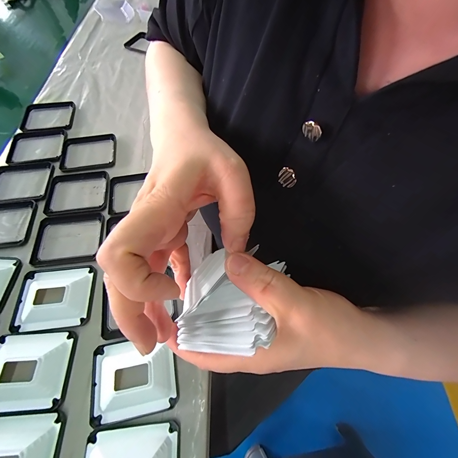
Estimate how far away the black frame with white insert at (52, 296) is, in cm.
25.8
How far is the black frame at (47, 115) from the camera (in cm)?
40.0
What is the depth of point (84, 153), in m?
0.360
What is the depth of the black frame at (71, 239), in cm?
29.5
